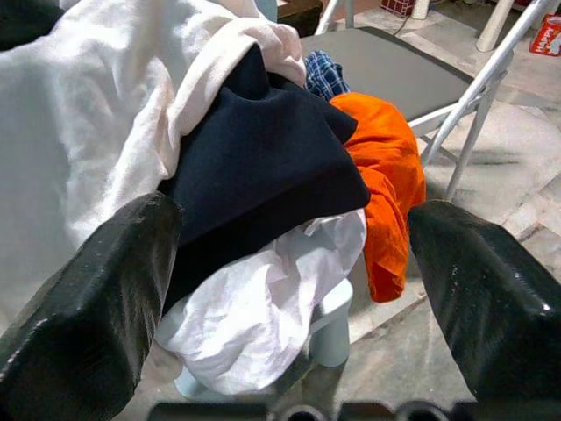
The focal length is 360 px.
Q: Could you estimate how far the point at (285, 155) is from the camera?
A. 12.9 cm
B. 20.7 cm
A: B
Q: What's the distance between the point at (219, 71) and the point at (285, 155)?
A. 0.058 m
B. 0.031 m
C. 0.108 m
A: A
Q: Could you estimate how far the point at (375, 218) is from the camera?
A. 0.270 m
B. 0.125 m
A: A
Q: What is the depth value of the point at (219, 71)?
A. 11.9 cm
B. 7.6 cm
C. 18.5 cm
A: C
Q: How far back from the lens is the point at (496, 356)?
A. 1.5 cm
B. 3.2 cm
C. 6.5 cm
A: C
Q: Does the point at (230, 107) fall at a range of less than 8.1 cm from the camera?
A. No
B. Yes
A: A
